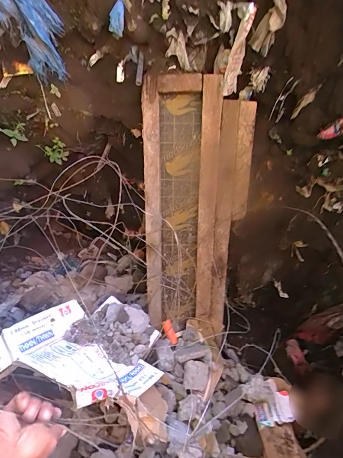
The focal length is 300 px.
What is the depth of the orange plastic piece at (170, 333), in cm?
98.1
